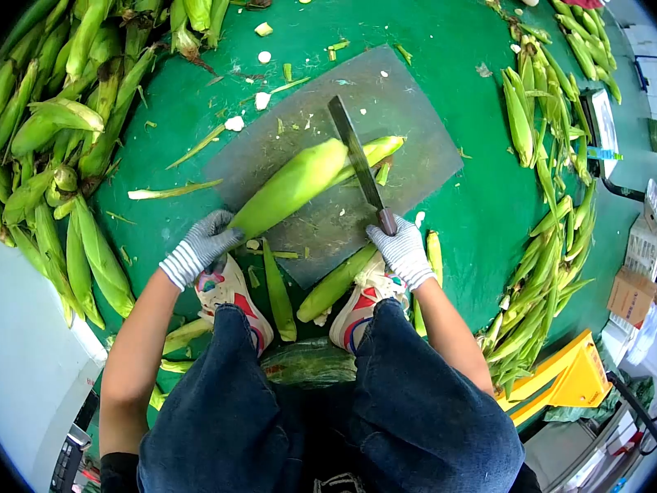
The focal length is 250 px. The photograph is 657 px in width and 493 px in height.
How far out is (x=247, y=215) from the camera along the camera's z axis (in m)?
0.358

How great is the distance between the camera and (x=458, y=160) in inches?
18.86

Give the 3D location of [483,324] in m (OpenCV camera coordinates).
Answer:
(0.490, 0.249, 0.668)

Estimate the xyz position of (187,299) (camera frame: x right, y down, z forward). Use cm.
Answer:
(-30.2, 11.3, 47.6)

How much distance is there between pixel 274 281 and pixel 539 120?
0.812 m

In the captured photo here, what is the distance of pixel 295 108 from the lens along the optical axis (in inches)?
15.38

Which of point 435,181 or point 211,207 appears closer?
point 211,207

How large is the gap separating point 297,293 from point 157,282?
291mm

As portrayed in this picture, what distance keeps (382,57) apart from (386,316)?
468 millimetres

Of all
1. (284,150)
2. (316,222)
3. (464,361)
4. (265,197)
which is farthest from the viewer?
(316,222)

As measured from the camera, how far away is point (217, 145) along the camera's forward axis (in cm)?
39.5

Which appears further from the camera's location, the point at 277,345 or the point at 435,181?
the point at 277,345

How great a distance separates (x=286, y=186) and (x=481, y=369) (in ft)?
1.273

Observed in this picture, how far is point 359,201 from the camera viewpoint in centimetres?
46.1

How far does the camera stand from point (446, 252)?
55.8 cm

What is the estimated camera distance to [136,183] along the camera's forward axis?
0.384 metres

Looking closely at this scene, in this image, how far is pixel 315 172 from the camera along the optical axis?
0.368 meters

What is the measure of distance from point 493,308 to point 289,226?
0.656 meters

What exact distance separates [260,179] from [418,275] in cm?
30.6

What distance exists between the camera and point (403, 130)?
42.9cm

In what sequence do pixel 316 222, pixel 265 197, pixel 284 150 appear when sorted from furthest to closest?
pixel 316 222 → pixel 284 150 → pixel 265 197

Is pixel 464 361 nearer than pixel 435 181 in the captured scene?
Yes

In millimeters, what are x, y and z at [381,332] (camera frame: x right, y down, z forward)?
(73, 119, 330)
